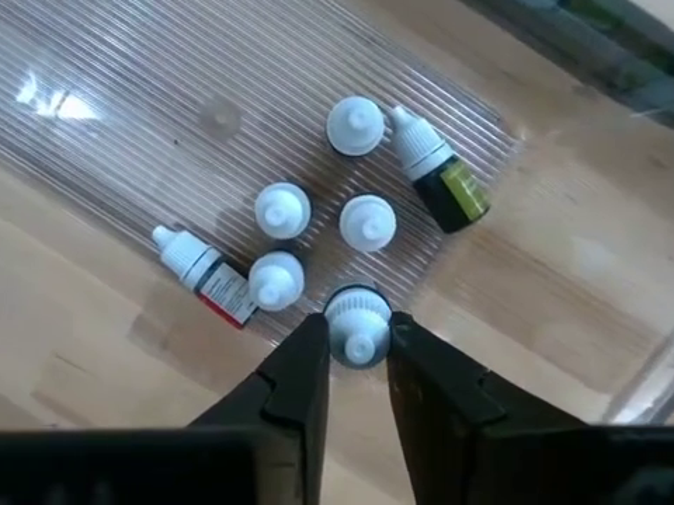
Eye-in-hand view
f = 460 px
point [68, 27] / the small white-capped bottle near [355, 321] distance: 0.160 m
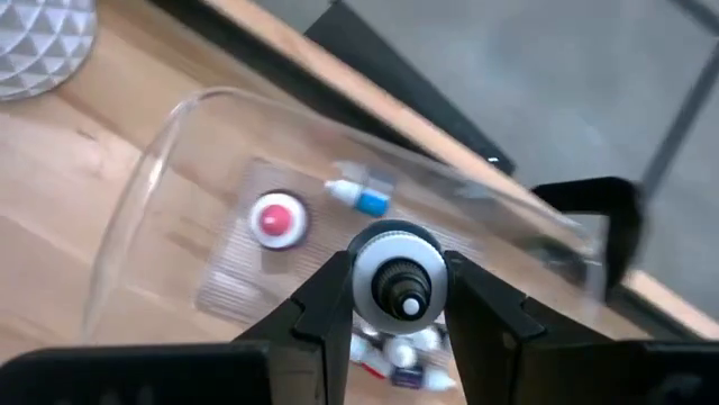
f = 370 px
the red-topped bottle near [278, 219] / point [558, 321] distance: 0.134 m
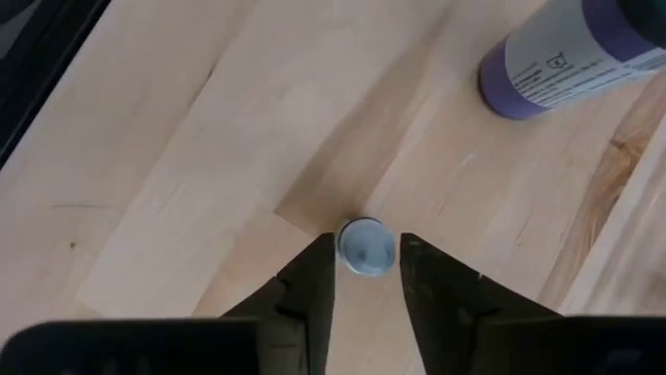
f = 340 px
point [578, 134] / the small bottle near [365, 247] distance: 0.111 m
